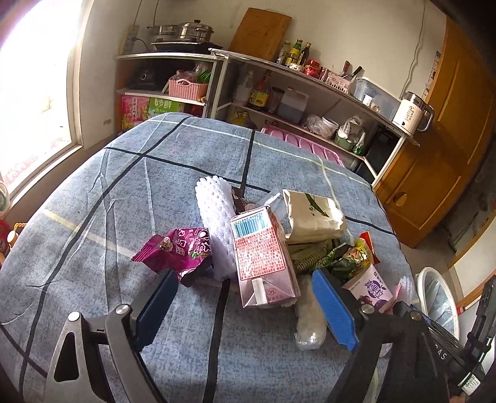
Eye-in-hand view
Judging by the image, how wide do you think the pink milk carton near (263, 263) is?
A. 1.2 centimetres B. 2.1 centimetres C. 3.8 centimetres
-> C.
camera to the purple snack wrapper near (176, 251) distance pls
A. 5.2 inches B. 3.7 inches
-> A.
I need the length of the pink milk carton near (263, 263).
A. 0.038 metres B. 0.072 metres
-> B.
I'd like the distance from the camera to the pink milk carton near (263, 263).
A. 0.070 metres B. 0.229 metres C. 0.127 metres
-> C.
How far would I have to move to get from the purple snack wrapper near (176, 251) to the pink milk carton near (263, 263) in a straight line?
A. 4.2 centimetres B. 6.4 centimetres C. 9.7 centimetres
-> B.
